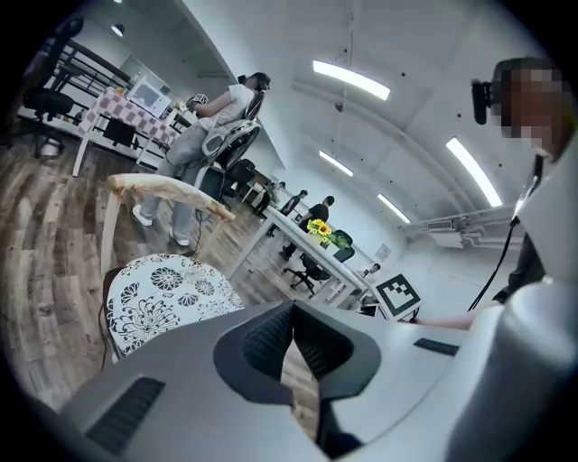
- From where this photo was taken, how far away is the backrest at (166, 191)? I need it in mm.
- approximately 287mm
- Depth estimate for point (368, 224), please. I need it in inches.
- approximately 182.2in
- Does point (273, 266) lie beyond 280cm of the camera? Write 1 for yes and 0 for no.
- 0
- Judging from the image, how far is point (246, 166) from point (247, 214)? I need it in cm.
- approximately 179.6cm
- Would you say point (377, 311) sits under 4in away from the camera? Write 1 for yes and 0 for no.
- 0
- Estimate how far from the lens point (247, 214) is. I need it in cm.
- approximately 414.1cm
